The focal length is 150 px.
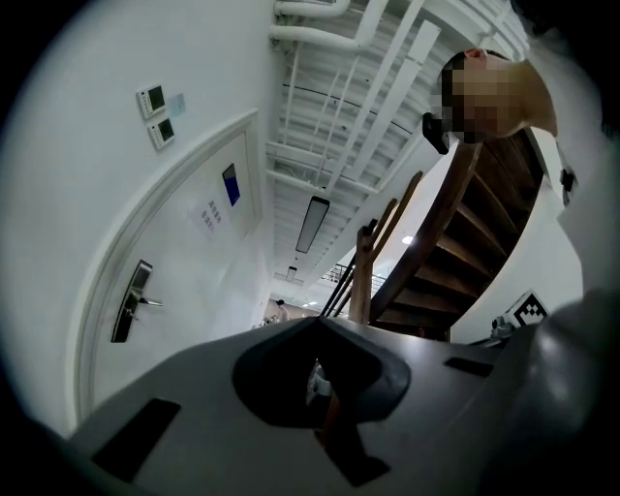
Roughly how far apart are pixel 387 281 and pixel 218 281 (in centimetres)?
140.9

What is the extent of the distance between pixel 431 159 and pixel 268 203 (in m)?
1.76

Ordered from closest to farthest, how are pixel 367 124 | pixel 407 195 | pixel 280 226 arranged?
pixel 367 124 → pixel 407 195 → pixel 280 226

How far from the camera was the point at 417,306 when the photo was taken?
3.606ft

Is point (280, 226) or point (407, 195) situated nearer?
point (407, 195)

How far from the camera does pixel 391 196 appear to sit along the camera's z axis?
1.24 metres

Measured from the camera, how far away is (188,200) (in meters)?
0.52

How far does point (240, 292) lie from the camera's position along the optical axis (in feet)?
5.55

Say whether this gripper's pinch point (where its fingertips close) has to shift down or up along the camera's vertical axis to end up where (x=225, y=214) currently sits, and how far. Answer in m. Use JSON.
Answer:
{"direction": "up", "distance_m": 0.279}

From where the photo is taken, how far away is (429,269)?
986mm

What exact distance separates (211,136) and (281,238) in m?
2.45

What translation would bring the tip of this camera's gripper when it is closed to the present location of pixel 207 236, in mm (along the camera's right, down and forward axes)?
(-633, -122, 642)

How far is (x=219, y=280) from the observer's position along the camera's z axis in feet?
3.44

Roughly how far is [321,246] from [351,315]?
66.09 inches

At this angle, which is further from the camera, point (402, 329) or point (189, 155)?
point (402, 329)

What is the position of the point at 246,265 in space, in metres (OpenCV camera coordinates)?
(-0.804, 0.211, 1.657)

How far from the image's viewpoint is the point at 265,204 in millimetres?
1687

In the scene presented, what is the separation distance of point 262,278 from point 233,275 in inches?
62.88

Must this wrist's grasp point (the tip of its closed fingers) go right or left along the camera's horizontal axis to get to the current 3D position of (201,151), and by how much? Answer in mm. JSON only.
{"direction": "left", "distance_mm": 477}

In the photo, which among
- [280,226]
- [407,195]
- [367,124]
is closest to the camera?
[367,124]

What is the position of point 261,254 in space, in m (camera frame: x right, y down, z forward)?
(-0.824, 0.093, 2.217)

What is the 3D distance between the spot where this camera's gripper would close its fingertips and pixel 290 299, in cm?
617.5

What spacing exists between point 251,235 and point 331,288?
405.6 cm

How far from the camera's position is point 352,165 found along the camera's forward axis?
1094 mm

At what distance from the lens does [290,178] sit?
134.4 centimetres

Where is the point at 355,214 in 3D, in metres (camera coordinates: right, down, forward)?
(0.545, -0.444, 1.847)

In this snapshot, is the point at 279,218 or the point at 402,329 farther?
the point at 279,218
